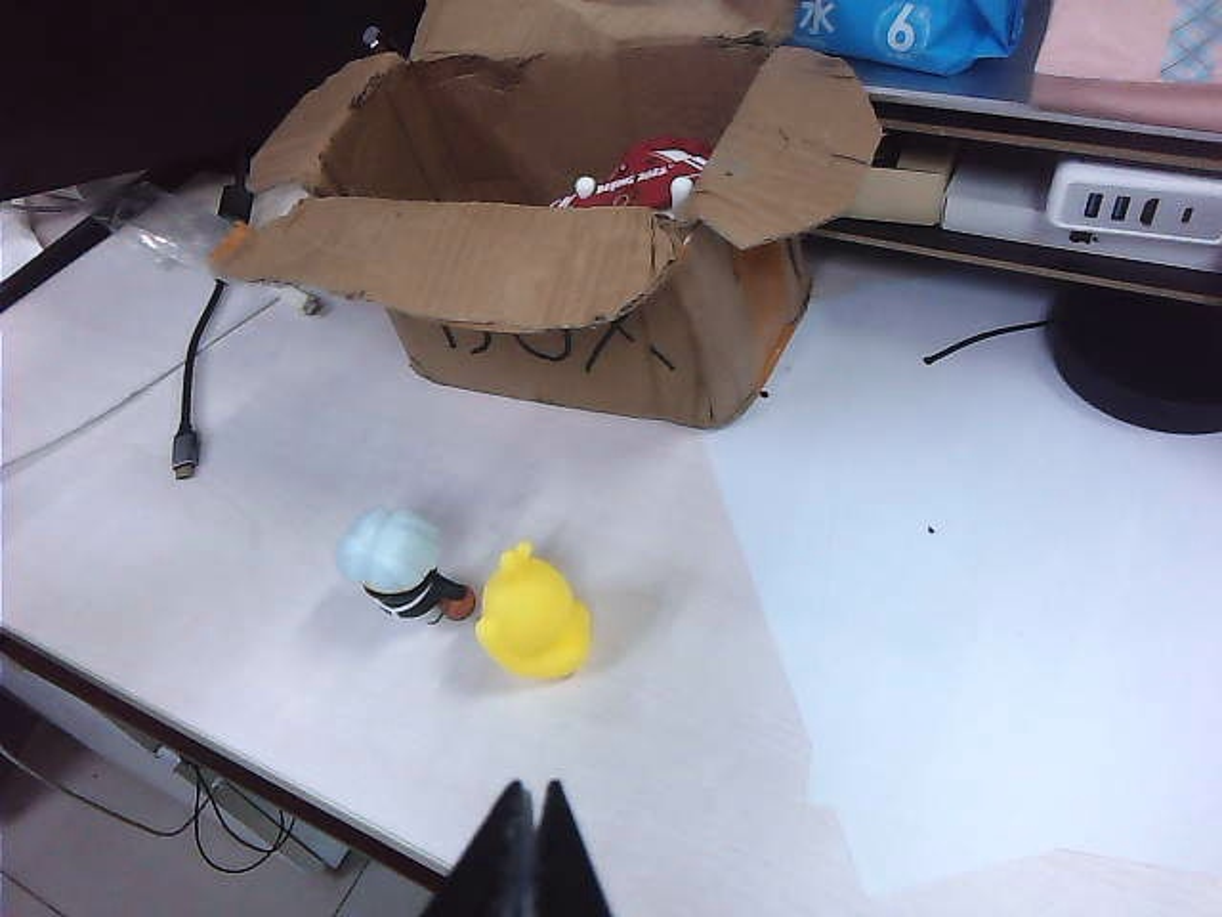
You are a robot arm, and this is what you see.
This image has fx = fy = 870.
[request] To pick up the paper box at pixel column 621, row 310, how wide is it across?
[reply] 17.4 centimetres or so.
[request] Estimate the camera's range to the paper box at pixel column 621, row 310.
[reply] 31.0 centimetres or so.
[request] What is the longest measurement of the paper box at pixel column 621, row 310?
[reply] My estimate is 27.0 centimetres.
